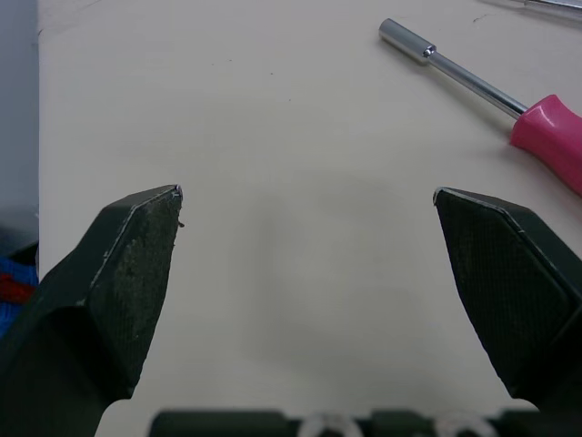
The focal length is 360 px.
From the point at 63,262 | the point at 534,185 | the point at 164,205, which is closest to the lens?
the point at 63,262

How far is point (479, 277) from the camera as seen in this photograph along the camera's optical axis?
77 millimetres

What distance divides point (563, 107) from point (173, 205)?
0.147m

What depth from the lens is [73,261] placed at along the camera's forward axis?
0.194 feet

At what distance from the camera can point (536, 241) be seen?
6.3cm

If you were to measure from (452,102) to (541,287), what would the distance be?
12.7 centimetres

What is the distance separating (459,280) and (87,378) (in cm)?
8.2

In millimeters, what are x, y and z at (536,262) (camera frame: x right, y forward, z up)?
(43, 61, -8)

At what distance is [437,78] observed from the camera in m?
0.171

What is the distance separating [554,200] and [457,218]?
73mm

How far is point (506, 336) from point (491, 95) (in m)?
0.125

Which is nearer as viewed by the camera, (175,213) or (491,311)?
(491,311)

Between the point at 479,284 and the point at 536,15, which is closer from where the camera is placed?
the point at 479,284

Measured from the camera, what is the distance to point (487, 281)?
0.241 ft

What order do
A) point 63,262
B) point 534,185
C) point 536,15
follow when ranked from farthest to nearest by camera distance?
1. point 536,15
2. point 534,185
3. point 63,262

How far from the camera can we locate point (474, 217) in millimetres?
79

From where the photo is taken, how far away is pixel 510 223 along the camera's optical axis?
0.068m

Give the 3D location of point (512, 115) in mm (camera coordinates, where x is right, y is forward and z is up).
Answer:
(95, 149, 45)

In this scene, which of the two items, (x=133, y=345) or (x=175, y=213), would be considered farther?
(x=175, y=213)

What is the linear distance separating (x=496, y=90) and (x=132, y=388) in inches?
6.85

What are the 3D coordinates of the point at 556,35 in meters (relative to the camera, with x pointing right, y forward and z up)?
(0.130, 0.168, 0.090)

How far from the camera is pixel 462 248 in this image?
8.4cm

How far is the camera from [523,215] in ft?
0.228
